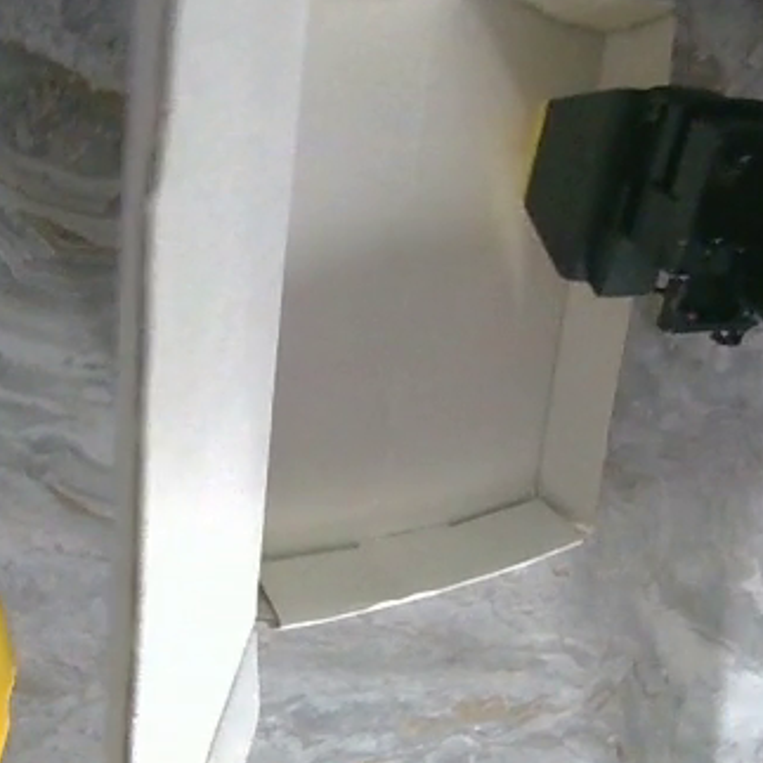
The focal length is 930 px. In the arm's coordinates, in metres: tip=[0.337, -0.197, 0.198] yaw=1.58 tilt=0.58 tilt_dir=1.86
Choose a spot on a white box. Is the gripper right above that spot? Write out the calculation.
White box: at (331, 121)
Going straight down, the gripper lands at: (16, 253)
Offset right in the image ≈ 0.094 m
Offset up in the image ≈ 0.028 m
Image right, in the arm's axes = (cos(yaw), sin(yaw)) = (cos(1.58), sin(1.58)) = (-0.009, 1.000)
Image up, in the arm's axes = (-sin(yaw), cos(yaw)) = (-1.000, -0.009)
Move = offset right · image right + offset up · image up = 0.094 · (-0.009, 1.000) + 0.028 · (-1.000, -0.009) = (-0.029, 0.094) m
Goal = tip + move = (0.337, -0.197) + (-0.029, 0.094) = (0.308, -0.103) m
Distance to move = √((-0.029)² + 0.094²) = 0.098 m
Lined up (within 0.02 m)? 0.098 ≥ 0.02, so no
